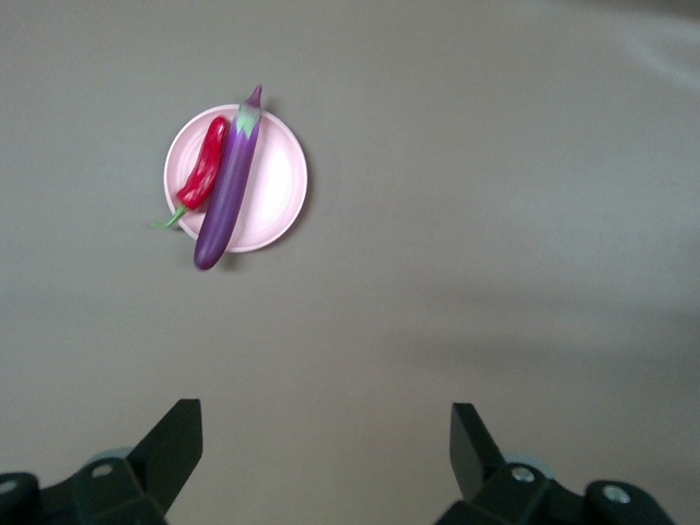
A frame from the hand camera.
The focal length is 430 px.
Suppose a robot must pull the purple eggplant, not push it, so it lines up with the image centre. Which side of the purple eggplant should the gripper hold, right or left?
right
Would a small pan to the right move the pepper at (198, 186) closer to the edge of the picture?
yes
